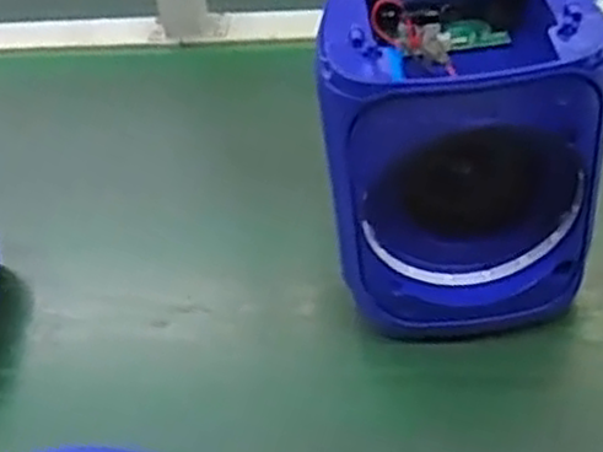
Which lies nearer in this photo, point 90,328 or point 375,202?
point 375,202

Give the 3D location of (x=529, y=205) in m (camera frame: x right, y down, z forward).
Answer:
(0.153, -0.014, 0.604)

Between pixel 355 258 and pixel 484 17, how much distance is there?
186 millimetres

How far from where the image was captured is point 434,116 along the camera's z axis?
1.696 ft

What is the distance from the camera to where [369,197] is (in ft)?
1.877

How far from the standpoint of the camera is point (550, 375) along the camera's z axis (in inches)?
24.60

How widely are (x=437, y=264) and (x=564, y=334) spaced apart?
0.111m

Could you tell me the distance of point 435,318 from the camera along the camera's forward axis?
0.631 metres

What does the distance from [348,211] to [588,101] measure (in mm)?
163

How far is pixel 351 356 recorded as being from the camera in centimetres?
64.2

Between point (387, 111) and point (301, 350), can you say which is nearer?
point (387, 111)

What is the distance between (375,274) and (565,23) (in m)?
0.197

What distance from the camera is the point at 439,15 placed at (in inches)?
24.36

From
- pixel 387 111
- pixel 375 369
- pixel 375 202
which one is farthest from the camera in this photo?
pixel 375 369

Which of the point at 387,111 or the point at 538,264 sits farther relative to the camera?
the point at 538,264

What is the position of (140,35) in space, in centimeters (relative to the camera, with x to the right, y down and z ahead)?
(-16.9, -20.1, 99.0)

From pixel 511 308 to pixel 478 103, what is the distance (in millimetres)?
183

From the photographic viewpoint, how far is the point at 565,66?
0.505 m

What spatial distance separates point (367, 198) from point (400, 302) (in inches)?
3.42

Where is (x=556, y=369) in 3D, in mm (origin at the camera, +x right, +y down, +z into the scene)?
(181, 101, 627)

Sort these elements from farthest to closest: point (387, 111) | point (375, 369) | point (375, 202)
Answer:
point (375, 369), point (375, 202), point (387, 111)

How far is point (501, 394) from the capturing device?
61.7 centimetres

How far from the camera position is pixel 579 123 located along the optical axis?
53.6 centimetres
